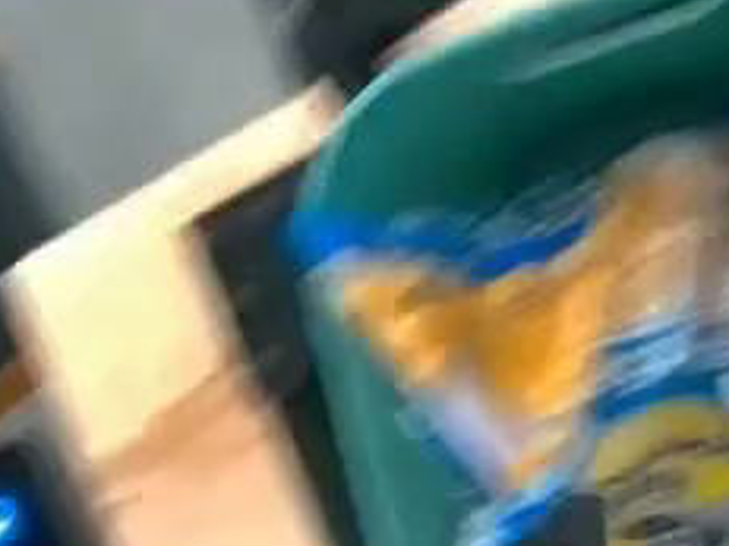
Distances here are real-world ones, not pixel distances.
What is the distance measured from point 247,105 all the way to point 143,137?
210 mm

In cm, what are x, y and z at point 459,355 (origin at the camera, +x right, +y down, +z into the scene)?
(1.8, 1.6, 19.6)

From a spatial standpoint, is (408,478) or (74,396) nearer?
(408,478)

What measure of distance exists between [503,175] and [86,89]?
1503 mm

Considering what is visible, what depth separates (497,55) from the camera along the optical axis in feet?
0.687

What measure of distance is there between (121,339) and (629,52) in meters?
0.241

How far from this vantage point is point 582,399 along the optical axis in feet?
0.593

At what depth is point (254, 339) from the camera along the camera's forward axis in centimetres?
32.7

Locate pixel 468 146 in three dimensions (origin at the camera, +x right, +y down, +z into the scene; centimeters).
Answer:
(2.3, -2.8, 23.0)

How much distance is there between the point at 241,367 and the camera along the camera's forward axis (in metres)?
0.339

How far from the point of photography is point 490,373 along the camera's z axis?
0.636 feet

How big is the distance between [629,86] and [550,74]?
0.017m

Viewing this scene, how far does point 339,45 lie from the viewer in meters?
0.277

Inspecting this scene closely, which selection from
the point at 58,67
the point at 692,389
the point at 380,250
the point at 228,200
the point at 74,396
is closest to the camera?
the point at 692,389

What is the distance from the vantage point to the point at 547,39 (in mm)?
203

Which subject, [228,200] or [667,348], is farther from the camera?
[228,200]

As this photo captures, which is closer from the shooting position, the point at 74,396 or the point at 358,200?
the point at 358,200

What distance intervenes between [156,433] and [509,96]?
0.216 m

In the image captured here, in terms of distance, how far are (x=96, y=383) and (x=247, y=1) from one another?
111.4 centimetres

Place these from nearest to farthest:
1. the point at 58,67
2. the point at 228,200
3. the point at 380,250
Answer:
the point at 380,250, the point at 228,200, the point at 58,67

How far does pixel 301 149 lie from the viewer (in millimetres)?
324

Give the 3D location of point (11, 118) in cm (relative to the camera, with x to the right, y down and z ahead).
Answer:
(-51.6, -22.8, 172.8)

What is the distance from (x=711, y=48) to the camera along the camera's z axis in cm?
19.8
